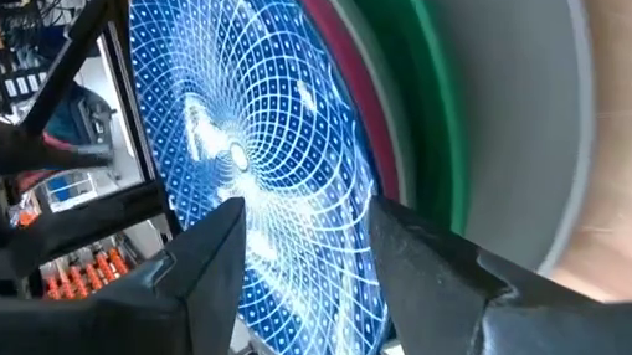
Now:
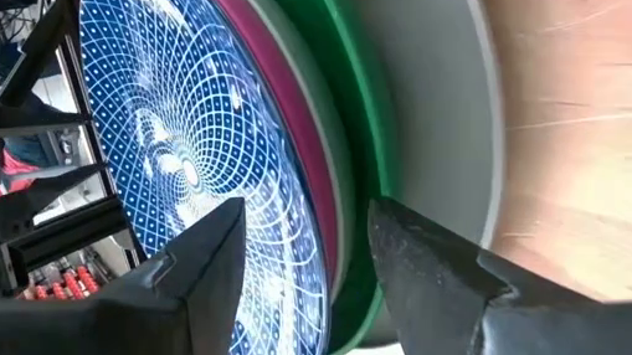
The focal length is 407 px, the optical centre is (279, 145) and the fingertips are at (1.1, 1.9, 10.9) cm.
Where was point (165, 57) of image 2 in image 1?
[218, 39]
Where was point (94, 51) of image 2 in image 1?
[143, 34]
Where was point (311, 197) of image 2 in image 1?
[379, 180]
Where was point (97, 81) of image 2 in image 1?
[144, 64]
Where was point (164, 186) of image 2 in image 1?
[209, 170]
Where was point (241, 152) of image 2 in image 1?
[297, 135]
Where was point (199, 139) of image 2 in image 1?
[251, 123]
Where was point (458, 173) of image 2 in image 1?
[534, 162]
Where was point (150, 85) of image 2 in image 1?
[200, 68]
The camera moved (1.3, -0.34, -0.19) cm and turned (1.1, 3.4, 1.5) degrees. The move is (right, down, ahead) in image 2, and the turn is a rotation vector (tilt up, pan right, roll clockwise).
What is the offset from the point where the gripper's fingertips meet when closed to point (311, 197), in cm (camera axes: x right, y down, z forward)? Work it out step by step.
Match in image 1: (379, 180)
Lens distortion: small
Corrected for the turn = (379, 180) rotated by (-1.1, -3.4, -1.5) degrees = (355, 185)
Parallax in x = 355 - 311 = 44 px
Pixels from centre = 355 - 279 = 76 px
Depth = (focal length * move right - pixels from centre * move ahead) / parallax = (407 * 1.3 - 76 * (-0.19)) / 44 = (529.1 - (-14.44)) / 44 = 543.54 / 44 = 12.4 cm
Right of the camera = (x - centre x) * depth / focal length = (311 - 279) * 12.4 / 407 = 1.0 cm
Down from the camera = (y - centre y) * depth / focal length = (197 - 145) * 12.4 / 407 = 1.6 cm
From the fingertips = (right, down, depth) - fingertips = (1.0, 1.6, 12.4) - (1.1, 1.9, 10.9) = (-0.1, -0.3, 1.5) cm
Between the fingers? maybe
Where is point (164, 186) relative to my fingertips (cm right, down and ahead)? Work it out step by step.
Match in image 1: (209, 170)
Lens distortion: small
Corrected for the turn = (209, 170) rotated by (-1.1, -3.4, -1.5) degrees = (185, 180)
Parallax in x = 185 - 164 = 21 px
Pixels from centre = 185 - 279 = -94 px
Depth = (focal length * move right - pixels from centre * move ahead) / parallax = (407 * 1.3 - (-94) * (-0.19)) / 21 = (529.1 - 17.86) / 21 = 511.24 / 21 = 24.3 cm
Right of the camera = (x - centre x) * depth / focal length = (164 - 279) * 24.3 / 407 = -6.9 cm
Down from the camera = (y - centre y) * depth / focal length = (186 - 145) * 24.3 / 407 = 2.4 cm
From the fingertips = (right, down, depth) - fingertips = (-6.9, 2.4, 24.3) - (1.1, 1.9, 10.9) = (-8.0, 0.5, 13.4) cm
Between the fingers? no
